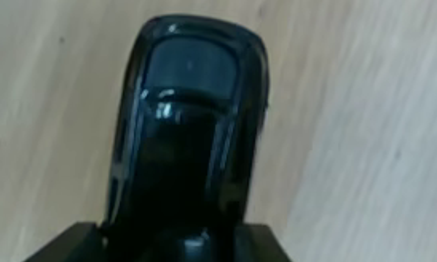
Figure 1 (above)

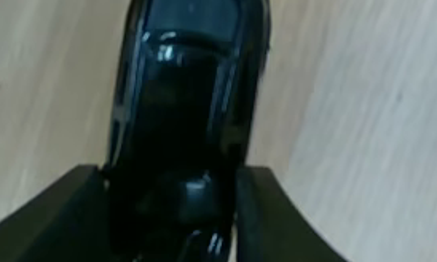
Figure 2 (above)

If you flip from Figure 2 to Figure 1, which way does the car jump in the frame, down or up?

down

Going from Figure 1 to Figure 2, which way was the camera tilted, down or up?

down

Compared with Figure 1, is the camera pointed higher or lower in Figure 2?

lower

